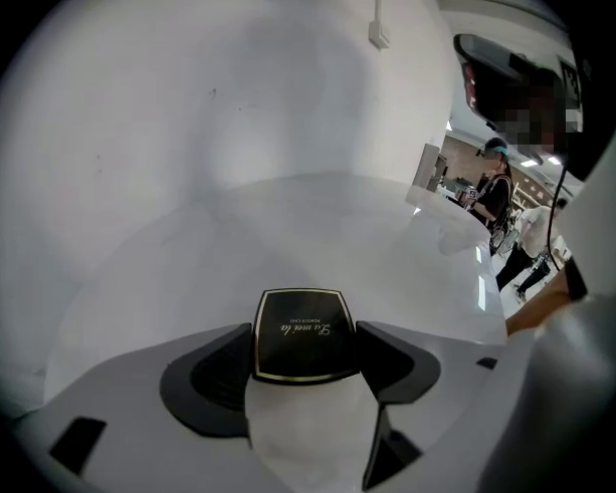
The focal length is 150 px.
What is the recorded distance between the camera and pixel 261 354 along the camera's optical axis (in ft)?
0.286

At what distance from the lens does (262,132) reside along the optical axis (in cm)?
30.6

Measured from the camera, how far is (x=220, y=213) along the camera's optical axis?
25.0cm

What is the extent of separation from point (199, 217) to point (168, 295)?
0.165 meters

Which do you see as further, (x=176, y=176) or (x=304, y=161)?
(x=304, y=161)

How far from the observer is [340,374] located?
0.083m

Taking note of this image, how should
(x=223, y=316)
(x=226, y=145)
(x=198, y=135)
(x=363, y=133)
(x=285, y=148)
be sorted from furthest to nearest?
(x=363, y=133)
(x=285, y=148)
(x=226, y=145)
(x=198, y=135)
(x=223, y=316)

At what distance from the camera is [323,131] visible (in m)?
0.397

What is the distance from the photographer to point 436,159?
0.943 m

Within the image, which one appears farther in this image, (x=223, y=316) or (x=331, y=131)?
(x=331, y=131)

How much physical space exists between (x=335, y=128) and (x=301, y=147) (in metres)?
0.143

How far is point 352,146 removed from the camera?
0.502m

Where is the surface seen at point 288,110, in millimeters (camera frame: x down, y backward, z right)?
(-342, -307, -47)

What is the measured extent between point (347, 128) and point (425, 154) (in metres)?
1.086

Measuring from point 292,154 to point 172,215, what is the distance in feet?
1.106

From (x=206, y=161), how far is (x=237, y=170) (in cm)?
7.6

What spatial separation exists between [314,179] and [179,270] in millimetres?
415

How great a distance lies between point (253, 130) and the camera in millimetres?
290

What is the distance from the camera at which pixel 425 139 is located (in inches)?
34.80

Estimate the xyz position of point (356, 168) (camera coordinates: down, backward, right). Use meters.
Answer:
(-0.331, -0.585, 0.203)

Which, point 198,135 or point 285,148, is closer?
point 198,135

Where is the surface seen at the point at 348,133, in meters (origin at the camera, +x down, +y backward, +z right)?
(-0.400, -0.454, 0.141)

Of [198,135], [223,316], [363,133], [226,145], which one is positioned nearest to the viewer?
[223,316]
